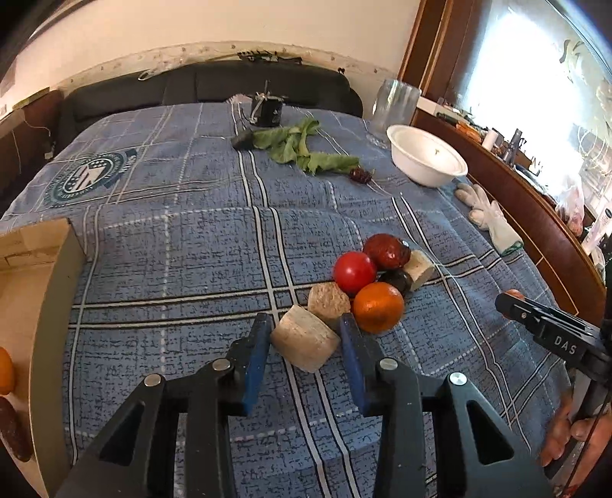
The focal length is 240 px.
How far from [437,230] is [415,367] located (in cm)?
16.0

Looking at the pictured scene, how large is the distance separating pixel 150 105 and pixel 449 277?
1363 mm

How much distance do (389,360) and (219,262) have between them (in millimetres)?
128

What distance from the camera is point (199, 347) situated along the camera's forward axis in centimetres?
11.7

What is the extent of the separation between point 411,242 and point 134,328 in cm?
24.3

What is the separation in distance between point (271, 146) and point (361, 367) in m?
0.30

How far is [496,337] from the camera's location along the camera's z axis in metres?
0.16

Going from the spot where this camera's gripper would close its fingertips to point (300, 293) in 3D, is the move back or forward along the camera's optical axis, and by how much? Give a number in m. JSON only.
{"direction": "forward", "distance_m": 0.026}

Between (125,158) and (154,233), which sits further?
(125,158)

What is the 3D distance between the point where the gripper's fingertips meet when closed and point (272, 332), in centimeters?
2.1

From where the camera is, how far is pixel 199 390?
0.199 feet

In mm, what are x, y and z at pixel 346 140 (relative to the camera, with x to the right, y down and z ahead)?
(77, -214, 389)

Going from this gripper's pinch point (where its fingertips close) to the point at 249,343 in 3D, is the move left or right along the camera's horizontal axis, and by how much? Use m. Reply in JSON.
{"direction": "left", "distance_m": 0.022}

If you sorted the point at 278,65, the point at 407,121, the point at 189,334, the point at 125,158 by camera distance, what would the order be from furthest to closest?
the point at 278,65 → the point at 407,121 → the point at 125,158 → the point at 189,334

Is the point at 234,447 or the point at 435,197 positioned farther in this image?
the point at 435,197

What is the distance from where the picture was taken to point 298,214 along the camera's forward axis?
7.51 inches

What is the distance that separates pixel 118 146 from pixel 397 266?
1.378 ft

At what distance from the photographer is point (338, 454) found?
3.54 inches

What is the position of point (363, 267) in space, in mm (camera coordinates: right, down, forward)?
(37, 6, 146)

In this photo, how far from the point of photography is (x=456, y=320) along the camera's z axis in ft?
0.54

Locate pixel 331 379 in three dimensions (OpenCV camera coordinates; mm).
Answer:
(15, 68, 120)

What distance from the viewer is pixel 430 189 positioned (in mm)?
325

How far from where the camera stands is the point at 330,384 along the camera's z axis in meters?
0.12

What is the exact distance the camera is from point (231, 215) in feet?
0.56

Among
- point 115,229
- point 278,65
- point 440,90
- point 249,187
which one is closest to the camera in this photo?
point 115,229

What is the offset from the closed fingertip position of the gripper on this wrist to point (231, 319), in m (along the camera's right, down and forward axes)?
(-0.044, 0.002, 0.003)

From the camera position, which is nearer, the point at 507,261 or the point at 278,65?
the point at 507,261
